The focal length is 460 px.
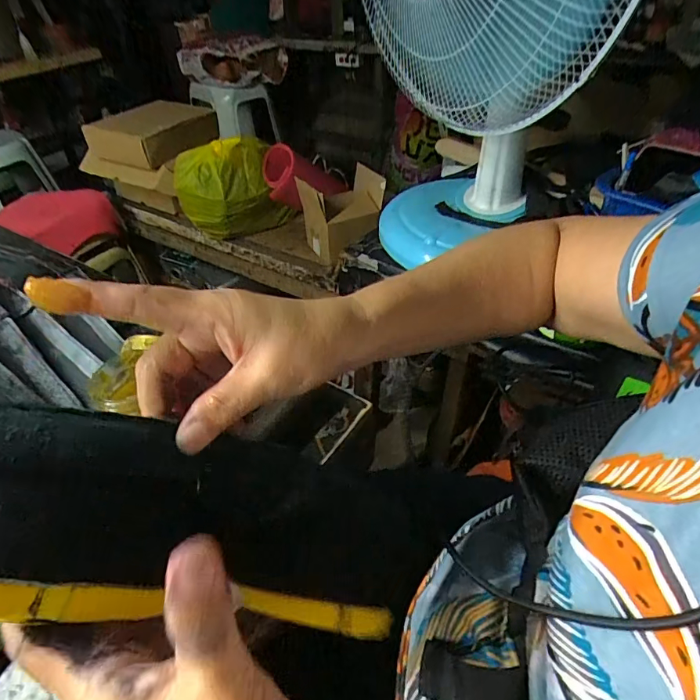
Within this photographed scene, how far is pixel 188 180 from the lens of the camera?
40.93 inches

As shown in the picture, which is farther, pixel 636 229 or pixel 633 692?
pixel 636 229

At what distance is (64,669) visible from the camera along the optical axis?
0.159m

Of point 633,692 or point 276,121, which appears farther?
point 276,121

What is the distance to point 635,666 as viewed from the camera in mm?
195

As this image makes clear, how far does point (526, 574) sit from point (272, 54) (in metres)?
2.302

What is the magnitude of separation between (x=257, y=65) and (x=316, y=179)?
4.251ft

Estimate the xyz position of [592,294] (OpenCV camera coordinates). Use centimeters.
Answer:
(16.1, -3.7, 30.4)

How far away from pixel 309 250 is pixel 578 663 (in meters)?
0.956

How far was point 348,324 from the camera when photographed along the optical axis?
0.250m

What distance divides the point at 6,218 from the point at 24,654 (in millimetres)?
1605

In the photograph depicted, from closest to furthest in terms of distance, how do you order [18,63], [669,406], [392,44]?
[669,406], [392,44], [18,63]

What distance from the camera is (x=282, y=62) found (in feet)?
6.993

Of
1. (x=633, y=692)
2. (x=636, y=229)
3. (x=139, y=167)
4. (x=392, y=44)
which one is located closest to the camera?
(x=633, y=692)

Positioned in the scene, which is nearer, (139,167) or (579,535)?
(579,535)

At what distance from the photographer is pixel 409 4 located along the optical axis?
0.476 metres

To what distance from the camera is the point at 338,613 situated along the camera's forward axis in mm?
254

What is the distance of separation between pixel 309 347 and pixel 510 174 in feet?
1.872

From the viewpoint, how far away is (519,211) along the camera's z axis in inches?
27.71

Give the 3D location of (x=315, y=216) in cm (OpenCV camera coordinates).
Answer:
(-7.3, -28.5, 97.5)

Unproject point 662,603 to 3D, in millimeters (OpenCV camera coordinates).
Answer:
(132, 107, 194)

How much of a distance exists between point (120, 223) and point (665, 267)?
4.664ft

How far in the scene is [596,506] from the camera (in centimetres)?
23.6
